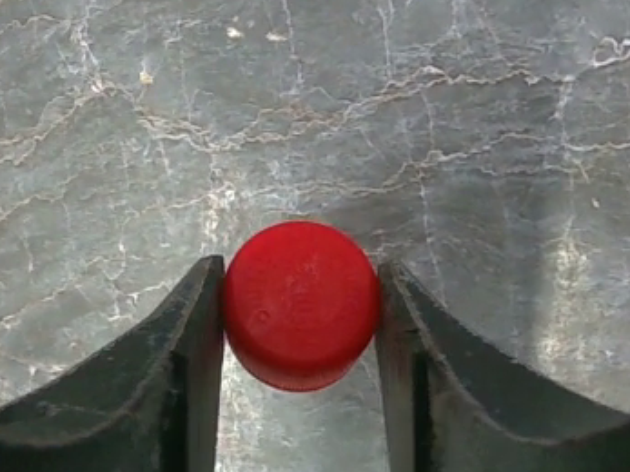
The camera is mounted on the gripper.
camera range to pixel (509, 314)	16 cm.
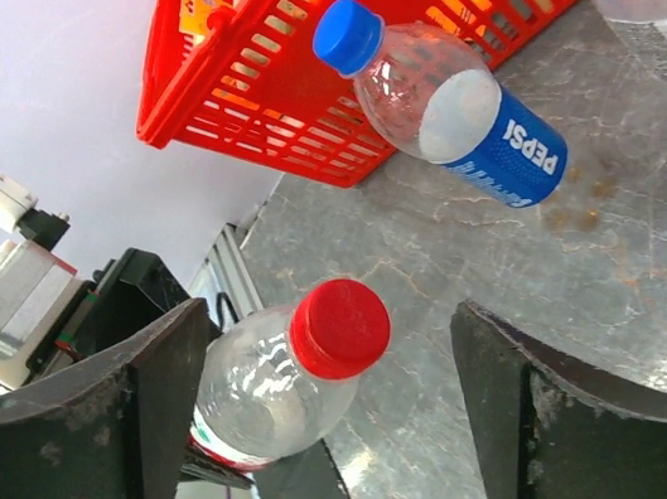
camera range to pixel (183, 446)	13 cm.
